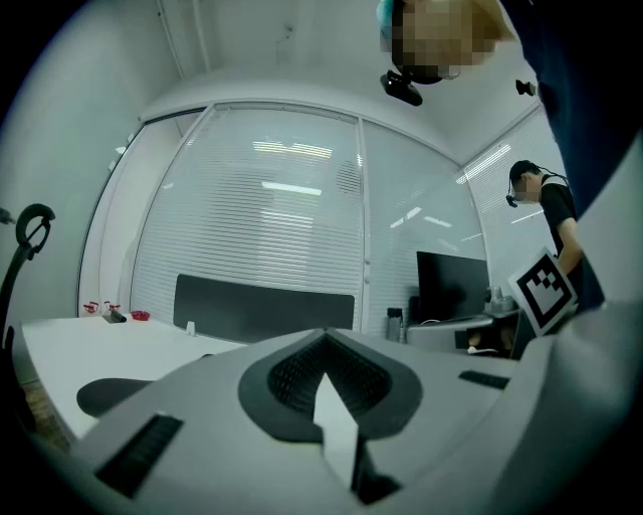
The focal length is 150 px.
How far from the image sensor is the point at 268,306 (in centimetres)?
58.4

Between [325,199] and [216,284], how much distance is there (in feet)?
2.181

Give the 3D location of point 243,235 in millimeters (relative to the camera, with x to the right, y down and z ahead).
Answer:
(-373, -97, 665)

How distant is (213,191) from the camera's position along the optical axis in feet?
2.215

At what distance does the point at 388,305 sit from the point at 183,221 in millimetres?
1147

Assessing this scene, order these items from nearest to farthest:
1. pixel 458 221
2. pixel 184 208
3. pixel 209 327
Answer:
pixel 209 327 < pixel 184 208 < pixel 458 221

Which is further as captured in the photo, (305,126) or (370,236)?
(305,126)

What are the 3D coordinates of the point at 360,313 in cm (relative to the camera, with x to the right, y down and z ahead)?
(17.8, 27.1, 68.0)

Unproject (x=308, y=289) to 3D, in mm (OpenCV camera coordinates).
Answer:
(-61, 148, 670)

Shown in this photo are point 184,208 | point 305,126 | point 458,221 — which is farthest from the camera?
point 458,221

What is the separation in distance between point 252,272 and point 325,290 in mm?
337

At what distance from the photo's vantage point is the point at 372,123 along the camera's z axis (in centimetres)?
103.8

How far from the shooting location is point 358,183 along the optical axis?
0.851 meters

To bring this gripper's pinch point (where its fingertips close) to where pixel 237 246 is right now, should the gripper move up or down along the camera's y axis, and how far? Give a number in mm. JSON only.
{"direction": "up", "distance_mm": 97}

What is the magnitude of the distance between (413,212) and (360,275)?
0.579 m

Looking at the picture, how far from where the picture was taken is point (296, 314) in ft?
1.963

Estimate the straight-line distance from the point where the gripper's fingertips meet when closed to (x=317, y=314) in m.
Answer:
0.540

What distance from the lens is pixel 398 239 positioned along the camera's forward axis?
81.5cm

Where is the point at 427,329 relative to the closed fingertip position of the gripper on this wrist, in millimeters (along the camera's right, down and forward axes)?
(109, 29, 30)

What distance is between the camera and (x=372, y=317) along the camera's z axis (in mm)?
693

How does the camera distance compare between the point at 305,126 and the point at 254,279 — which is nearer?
the point at 254,279

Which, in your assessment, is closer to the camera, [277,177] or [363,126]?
[277,177]

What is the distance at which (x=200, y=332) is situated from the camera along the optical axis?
503mm

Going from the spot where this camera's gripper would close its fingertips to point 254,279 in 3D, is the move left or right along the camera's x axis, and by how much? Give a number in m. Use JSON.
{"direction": "left", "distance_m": 0.309}

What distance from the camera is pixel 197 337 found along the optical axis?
47.8 centimetres

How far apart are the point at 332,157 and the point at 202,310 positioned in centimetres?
108.7

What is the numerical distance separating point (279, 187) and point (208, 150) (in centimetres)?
59.7
